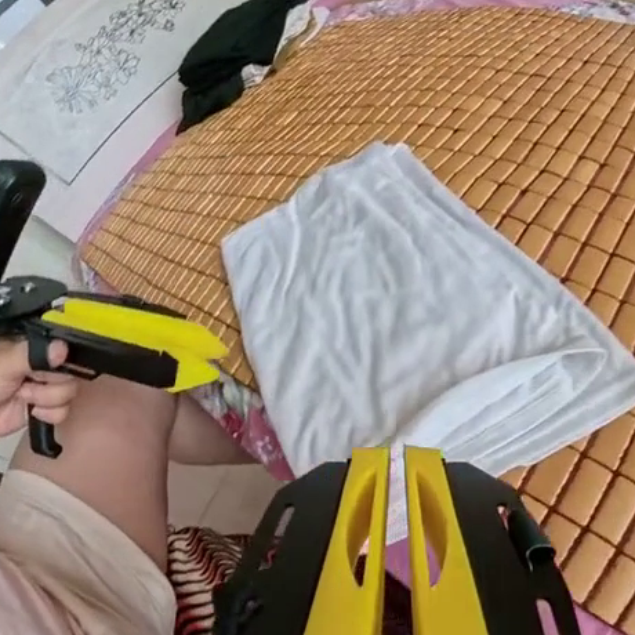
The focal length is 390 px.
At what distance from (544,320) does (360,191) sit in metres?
0.233

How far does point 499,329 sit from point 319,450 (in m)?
0.156

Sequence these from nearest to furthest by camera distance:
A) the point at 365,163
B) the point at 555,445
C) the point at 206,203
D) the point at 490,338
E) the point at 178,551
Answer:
the point at 555,445, the point at 490,338, the point at 178,551, the point at 365,163, the point at 206,203

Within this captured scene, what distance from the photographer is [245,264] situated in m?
0.421

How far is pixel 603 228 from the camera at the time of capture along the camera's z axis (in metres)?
0.256

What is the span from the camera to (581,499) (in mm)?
166

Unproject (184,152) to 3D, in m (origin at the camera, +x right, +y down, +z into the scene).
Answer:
(-0.279, -0.351, 0.789)

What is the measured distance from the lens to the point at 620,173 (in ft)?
0.918

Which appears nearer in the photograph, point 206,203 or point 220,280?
point 220,280

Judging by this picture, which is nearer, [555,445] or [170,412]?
[555,445]

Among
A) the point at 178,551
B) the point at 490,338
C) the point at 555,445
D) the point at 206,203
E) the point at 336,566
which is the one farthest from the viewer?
the point at 206,203

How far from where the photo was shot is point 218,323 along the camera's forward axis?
1.327 feet

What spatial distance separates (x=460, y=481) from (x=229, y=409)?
30.9cm

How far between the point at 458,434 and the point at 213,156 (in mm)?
644

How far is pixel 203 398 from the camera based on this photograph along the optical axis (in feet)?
1.318

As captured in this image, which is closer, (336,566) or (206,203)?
(336,566)

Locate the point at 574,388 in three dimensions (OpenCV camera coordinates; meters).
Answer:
(0.158, 0.035, 0.202)

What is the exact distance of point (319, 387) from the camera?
297mm

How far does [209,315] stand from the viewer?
0.421m

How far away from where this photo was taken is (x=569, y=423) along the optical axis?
19.4cm

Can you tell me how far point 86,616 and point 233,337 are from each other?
26.8cm

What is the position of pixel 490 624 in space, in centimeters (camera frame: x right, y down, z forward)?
(2.9, 5.2, 4.7)

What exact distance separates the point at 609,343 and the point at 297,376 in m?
0.232
